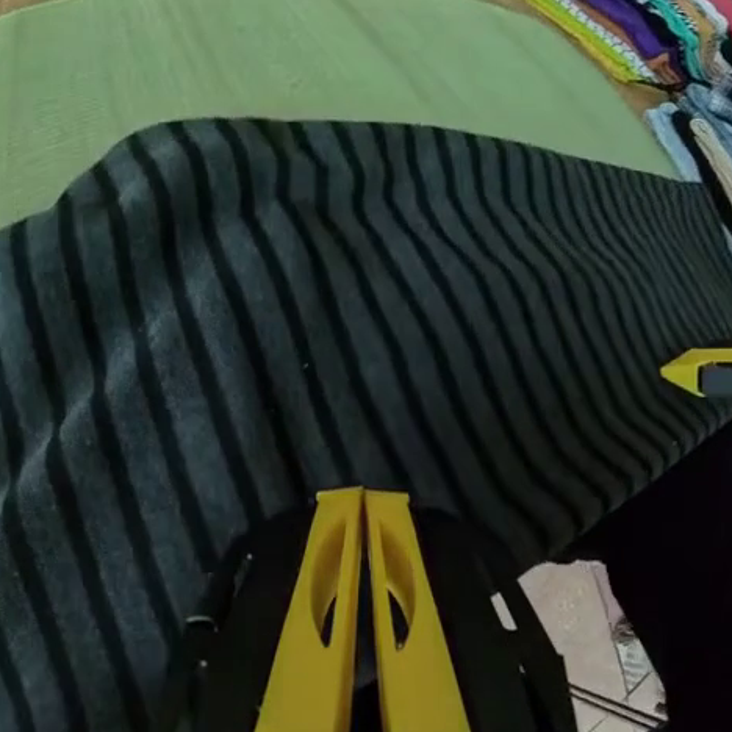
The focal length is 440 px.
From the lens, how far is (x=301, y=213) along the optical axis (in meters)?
0.24

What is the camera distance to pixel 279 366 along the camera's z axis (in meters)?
0.20

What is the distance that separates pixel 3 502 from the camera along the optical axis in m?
0.14

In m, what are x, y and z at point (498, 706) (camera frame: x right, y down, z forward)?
(0.023, 0.054, 0.055)

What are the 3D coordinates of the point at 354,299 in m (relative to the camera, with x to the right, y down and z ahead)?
(-0.006, -0.034, 0.225)

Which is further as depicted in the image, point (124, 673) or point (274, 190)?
point (274, 190)

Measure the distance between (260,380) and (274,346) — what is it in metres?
0.02

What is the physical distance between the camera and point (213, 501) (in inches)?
6.88

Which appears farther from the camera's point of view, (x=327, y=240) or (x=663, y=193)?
(x=663, y=193)

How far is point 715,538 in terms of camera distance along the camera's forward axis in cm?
27.8

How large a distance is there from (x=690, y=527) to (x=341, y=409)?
0.32 metres

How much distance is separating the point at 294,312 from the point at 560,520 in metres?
0.17

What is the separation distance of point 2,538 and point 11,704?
0.07 metres

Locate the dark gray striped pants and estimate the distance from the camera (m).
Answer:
[235, 343], 0.202 m

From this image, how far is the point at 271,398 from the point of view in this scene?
0.651ft

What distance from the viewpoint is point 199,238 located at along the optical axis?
222 millimetres

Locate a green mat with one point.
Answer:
(75, 46)

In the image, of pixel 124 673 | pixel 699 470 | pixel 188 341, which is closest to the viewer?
pixel 124 673

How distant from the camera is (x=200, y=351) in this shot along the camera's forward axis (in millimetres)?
199
